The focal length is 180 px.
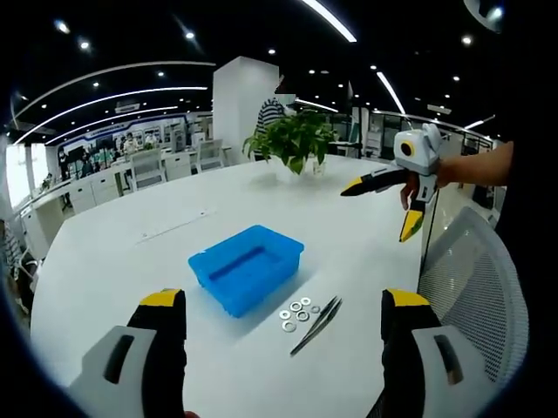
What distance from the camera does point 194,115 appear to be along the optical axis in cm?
489.9

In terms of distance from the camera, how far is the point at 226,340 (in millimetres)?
191

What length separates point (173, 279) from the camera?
0.936ft

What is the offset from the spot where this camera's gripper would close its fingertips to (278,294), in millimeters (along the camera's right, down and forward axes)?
(-11, 78, 160)

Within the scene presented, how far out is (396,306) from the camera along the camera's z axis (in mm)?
74

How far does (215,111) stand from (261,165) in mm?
2884

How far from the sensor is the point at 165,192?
759 millimetres

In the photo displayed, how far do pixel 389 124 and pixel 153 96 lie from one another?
746.8cm

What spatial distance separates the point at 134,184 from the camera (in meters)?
1.732

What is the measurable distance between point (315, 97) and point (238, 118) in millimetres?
3174

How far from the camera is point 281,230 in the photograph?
46.2 centimetres

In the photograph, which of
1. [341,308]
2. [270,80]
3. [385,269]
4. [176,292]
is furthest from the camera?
[270,80]

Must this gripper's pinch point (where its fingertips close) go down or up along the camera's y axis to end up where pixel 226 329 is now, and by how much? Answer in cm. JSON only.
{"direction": "down", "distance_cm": 10.8}

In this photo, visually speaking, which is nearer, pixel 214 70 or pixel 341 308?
pixel 341 308

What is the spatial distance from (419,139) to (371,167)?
49.12 inches

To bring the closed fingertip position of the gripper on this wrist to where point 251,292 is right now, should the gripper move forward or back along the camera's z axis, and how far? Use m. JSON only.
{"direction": "forward", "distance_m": 0.115}

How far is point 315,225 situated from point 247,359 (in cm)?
37.4

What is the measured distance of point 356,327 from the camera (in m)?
0.208

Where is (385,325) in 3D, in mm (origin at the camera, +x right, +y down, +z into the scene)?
(53, 60, 71)

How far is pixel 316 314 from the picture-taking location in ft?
0.778

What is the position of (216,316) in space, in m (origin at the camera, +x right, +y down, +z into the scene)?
(-0.098, 0.158, 0.227)

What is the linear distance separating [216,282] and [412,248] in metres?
0.443

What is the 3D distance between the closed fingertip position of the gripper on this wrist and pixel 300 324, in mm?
149

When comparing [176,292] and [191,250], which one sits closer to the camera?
[176,292]

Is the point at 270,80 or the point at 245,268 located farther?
the point at 270,80

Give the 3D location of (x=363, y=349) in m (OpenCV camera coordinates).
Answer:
(0.104, 0.183, 0.173)

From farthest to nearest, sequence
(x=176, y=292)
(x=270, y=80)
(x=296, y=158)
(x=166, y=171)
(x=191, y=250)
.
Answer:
(x=270, y=80) → (x=166, y=171) → (x=296, y=158) → (x=191, y=250) → (x=176, y=292)
